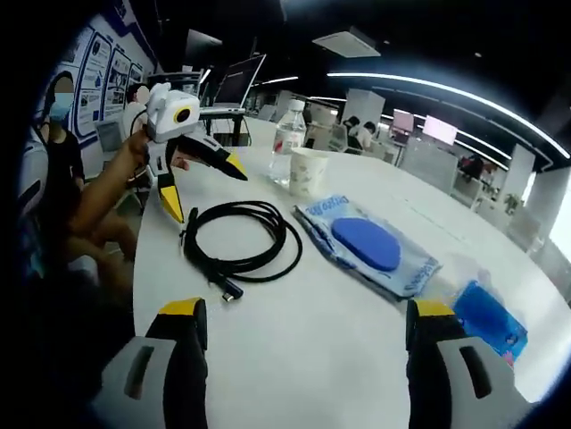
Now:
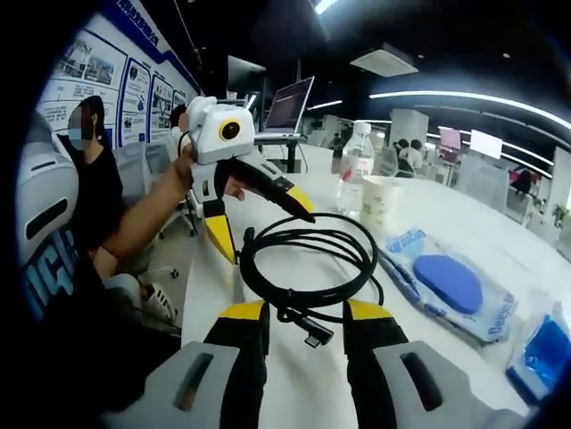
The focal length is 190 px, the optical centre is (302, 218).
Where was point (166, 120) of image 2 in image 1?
[120, 95]
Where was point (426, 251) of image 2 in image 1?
[346, 215]
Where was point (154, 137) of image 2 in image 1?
[107, 113]
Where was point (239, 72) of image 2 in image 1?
[197, 45]
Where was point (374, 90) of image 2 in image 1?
[332, 69]
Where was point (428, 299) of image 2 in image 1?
[342, 254]
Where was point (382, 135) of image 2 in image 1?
[335, 112]
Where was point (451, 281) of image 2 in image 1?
[367, 241]
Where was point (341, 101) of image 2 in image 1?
[297, 77]
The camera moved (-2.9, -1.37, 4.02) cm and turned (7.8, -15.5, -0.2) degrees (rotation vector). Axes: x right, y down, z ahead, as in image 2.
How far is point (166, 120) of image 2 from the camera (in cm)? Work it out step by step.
Same point in image 1: (120, 95)
Lens distortion: too large to triangulate
Estimated depth ≈ 237.8 cm
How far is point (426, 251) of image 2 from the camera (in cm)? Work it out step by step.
Same point in image 1: (346, 215)
Lens distortion: too large to triangulate
Estimated depth ≈ 22.7 cm
